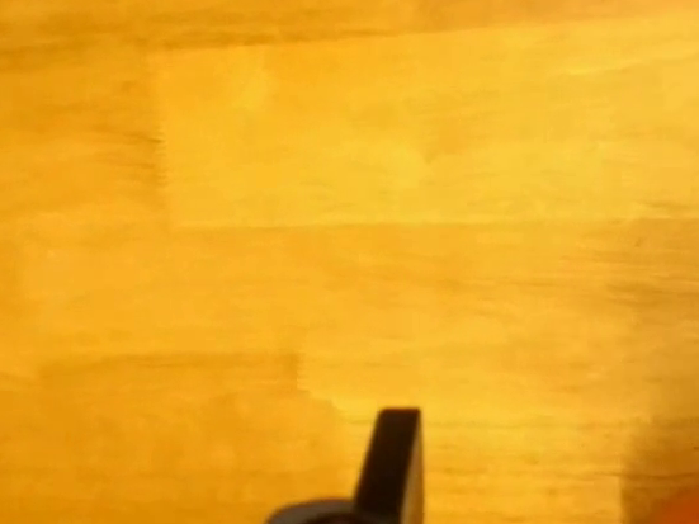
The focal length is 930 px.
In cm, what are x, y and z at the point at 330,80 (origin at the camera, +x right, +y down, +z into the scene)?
(-0.7, -7.6, 40.9)

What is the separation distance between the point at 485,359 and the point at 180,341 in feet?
0.482

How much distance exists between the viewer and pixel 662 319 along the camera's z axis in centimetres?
35.4

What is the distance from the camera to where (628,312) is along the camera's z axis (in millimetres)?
359

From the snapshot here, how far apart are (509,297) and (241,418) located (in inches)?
5.52

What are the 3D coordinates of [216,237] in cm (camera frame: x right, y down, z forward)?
(-5.8, -1.0, 43.7)

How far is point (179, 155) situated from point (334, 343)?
4.35 inches

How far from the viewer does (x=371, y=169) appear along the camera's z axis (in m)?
0.404

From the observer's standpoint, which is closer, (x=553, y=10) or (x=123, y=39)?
(x=553, y=10)

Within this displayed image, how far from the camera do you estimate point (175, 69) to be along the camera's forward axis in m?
0.440

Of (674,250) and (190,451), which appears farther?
(190,451)

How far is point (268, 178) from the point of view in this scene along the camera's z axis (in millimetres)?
424

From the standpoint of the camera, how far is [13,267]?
0.484m

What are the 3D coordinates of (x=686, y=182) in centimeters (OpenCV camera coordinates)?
(13.0, -3.2, 34.8)

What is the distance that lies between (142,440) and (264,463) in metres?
0.065

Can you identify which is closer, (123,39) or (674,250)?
(674,250)

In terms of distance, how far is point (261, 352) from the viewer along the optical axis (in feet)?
1.411

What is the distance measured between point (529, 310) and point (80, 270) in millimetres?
219

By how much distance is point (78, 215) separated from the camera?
0.467 meters

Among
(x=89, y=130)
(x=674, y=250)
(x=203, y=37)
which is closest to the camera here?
(x=674, y=250)

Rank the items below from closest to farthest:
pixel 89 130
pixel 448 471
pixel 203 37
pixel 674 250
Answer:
pixel 674 250
pixel 448 471
pixel 203 37
pixel 89 130

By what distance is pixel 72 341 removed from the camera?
0.473 m

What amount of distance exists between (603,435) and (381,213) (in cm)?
13.2
